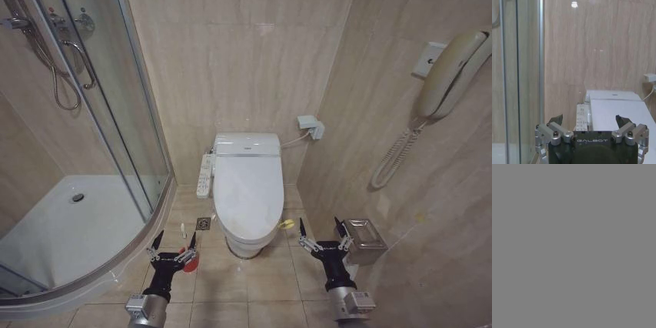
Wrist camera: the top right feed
Estimate the distance from the camera to the point at [608, 101]. No need to be exact.
29in, roughly.
Estimate the distance from the camera to the point at [566, 125]. No need to be exact.
44in, roughly.
Estimate the distance from the camera to the point at [636, 91]. No need to be exact.
41in, roughly.
Estimate the distance from the camera to the point at [553, 84]. No need to be exact.
42in, roughly.
Estimate the distance from the camera to the point at [577, 8]. No need to be exact.
39in, roughly.
Estimate the distance from the camera to the point at [567, 95]. No need to be exact.
43in, roughly.
How far away does the point at [499, 63] sit from the point where this was shot? No need to be exact.
The camera is 43in from the point at [499, 63].
